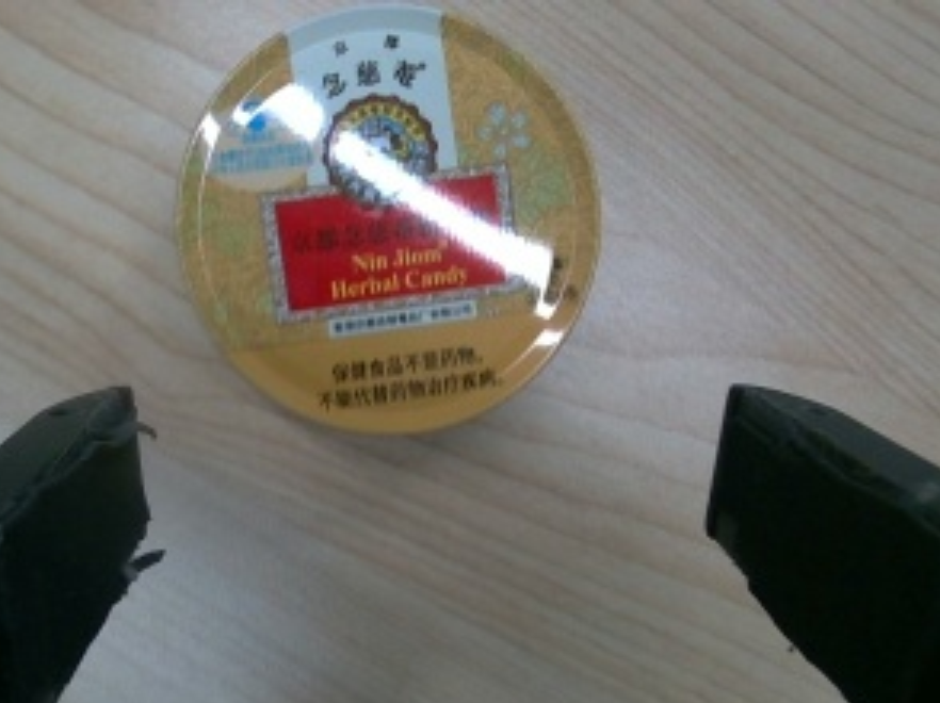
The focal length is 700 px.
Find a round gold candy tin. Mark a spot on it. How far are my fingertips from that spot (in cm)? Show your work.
Where the fingertips would meet: pixel (424, 423), depth ≈ 11.2 cm
Round gold candy tin: pixel (391, 215), depth ≈ 11.2 cm
Ahead = object depth − fingertip depth = 11.2 − 11.2 = 0.0 cm
Right of the fingertips ≈ -0.5 cm
Down from the fingertips ≈ -3.4 cm
Straight-line distance = √(ahead² + right² + down²) = √(0.0² + (-0.5)² + (-3.4)²) = 3.4 cm
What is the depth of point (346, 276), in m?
0.113
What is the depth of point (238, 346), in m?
0.112
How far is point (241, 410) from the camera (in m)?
0.137
